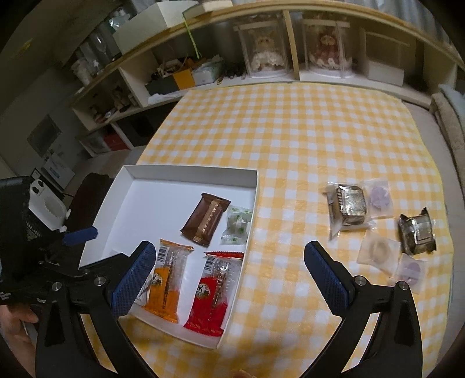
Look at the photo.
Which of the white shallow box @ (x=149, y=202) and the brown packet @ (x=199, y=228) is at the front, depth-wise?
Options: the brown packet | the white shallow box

the brown packet

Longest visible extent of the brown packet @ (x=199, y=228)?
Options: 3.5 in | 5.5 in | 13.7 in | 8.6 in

3.5 in

